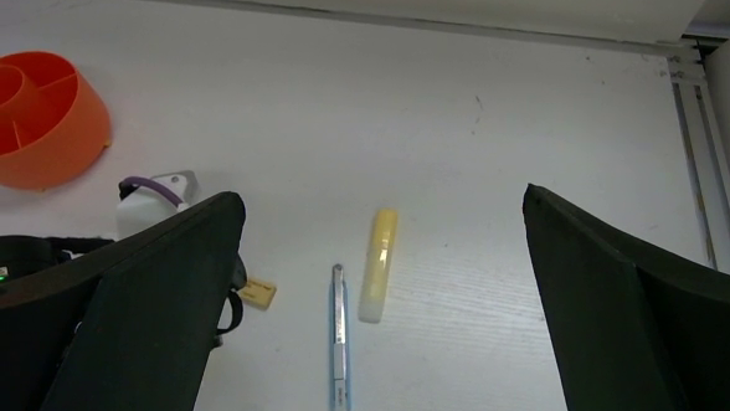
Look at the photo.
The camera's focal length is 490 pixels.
The grey-blue pen at (x=340, y=363) sideways from the fingers: how far? 51 millimeters to the left
Ignoring left-right and up-down, how far ahead of the fingers along the approach axis is the grey-blue pen at (x=340, y=363)? 53 millimeters
